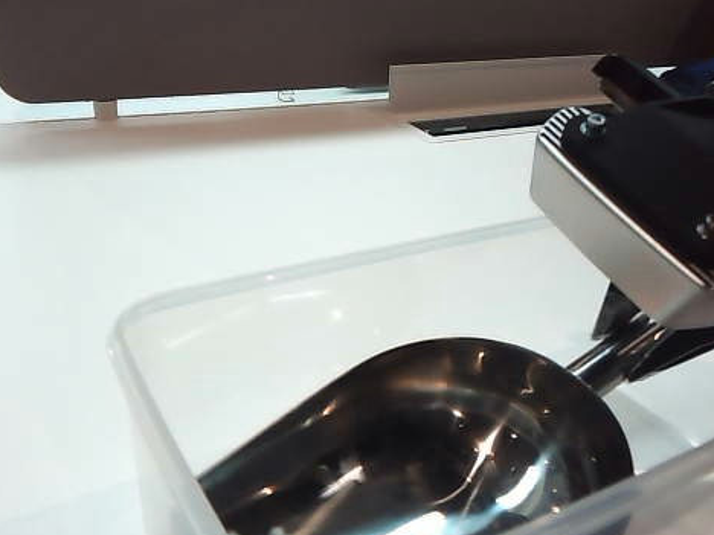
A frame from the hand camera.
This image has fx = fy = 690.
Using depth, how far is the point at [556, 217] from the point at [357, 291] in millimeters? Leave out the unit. 111
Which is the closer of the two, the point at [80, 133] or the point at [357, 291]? point at [357, 291]
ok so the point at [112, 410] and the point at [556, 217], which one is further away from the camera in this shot point at [112, 410]
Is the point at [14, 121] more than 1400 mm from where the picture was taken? no
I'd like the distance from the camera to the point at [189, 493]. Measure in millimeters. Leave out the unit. 158
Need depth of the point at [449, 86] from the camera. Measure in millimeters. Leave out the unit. 825
